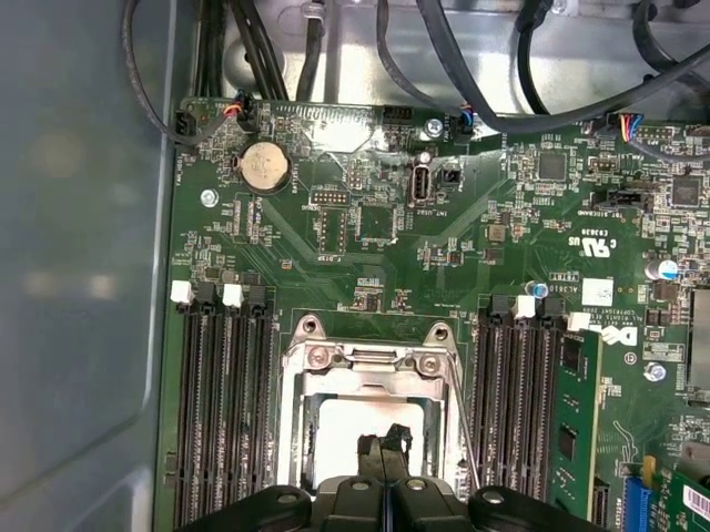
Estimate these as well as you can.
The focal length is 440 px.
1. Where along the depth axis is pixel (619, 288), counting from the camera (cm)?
It's about 18.9 centimeters away.
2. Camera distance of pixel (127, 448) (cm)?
Somewhere near 16.9 centimeters.
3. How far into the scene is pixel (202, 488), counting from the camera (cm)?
About 18.7 centimeters.
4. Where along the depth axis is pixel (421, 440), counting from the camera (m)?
The depth is 0.181 meters.
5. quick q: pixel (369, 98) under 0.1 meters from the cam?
Nope.
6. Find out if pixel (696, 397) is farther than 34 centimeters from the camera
Nope.
